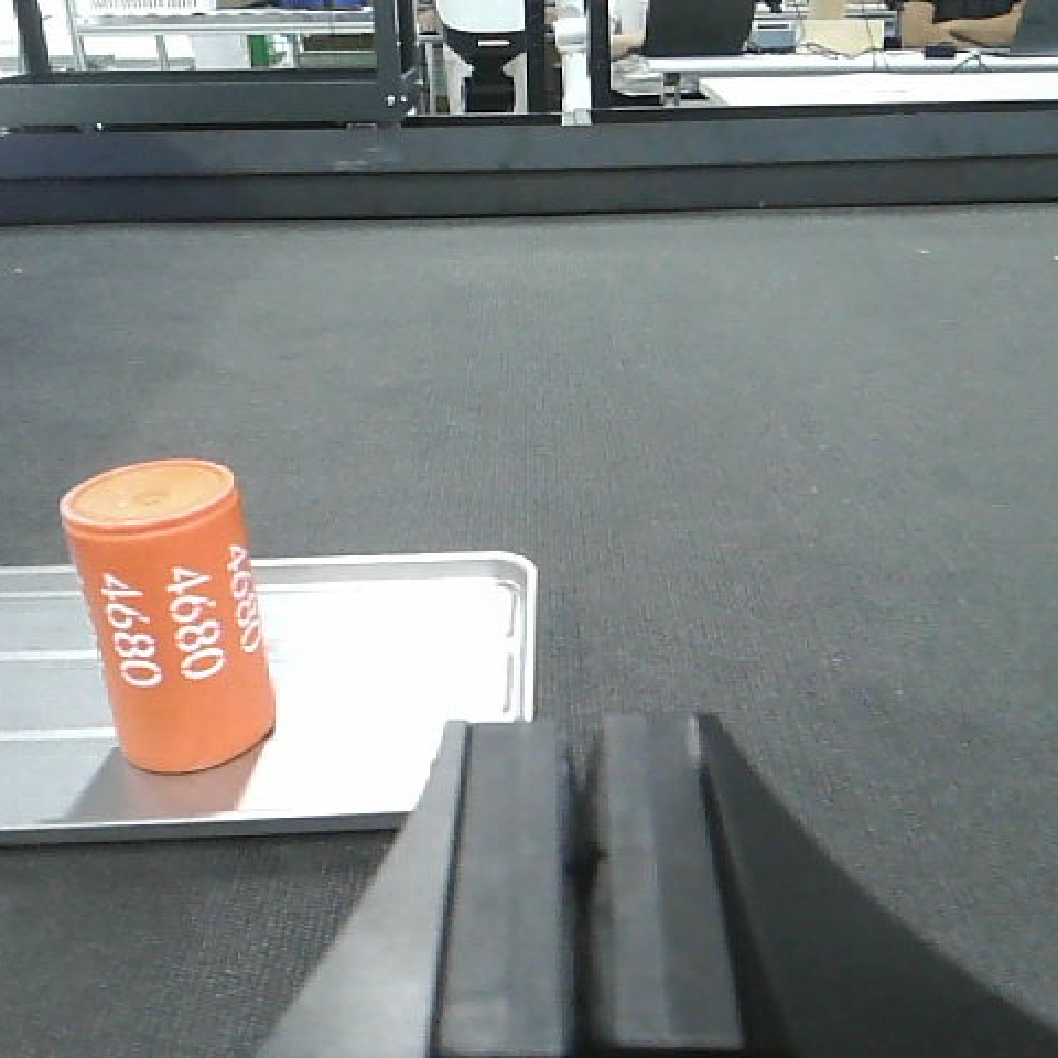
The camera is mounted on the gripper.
xyz of the orange capacitor relative to the camera, in centimetres, axes x right, y down, z forward. Answer: (-10.8, 1.0, 28.9)
